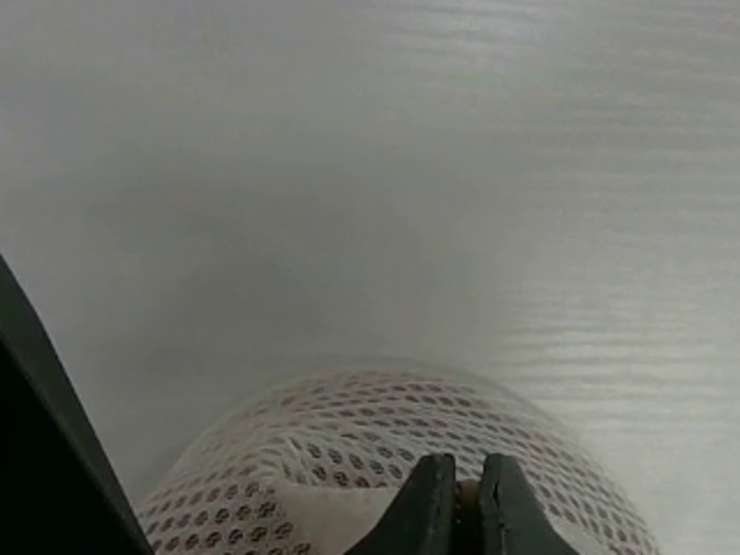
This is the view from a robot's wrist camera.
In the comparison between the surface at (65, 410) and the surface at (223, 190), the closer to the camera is the surface at (65, 410).
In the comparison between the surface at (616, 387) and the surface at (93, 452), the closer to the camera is the surface at (93, 452).
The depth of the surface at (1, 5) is 25.5 centimetres.
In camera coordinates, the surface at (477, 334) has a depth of 25.0 centimetres.
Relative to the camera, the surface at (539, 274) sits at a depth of 24.8 centimetres.
